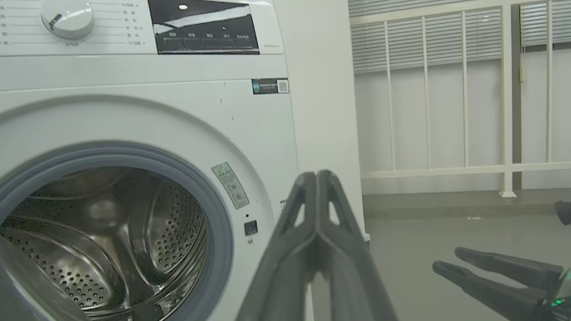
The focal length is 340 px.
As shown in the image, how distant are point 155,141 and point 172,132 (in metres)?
0.026

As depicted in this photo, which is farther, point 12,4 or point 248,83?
point 248,83

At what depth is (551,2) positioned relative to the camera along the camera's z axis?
1458 millimetres

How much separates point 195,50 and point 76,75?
152 millimetres

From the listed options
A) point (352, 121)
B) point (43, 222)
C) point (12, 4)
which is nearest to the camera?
point (12, 4)

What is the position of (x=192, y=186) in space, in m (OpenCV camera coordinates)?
(-0.140, 0.039, 0.542)

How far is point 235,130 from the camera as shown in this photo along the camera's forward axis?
546mm

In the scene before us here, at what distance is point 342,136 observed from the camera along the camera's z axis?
1.435m

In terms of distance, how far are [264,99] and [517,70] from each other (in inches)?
63.84

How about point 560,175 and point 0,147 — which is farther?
point 560,175

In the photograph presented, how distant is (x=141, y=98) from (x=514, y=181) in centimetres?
191.0

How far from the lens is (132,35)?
47.6 cm

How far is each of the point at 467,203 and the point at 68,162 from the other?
184.6 cm

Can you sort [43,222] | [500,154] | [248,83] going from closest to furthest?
1. [248,83]
2. [43,222]
3. [500,154]

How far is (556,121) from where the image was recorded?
1579mm

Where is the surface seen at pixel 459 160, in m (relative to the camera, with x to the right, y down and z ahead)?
(0.979, 0.001, 1.832)

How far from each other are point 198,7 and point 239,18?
0.206 ft

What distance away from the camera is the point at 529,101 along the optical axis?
1616 mm

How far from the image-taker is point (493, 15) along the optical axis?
1568mm

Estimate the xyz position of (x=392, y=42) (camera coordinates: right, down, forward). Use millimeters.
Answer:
(572, -634, 1781)

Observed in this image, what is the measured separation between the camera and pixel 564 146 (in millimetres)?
1592

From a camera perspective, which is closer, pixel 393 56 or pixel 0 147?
pixel 0 147

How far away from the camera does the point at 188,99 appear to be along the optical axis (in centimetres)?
51.0
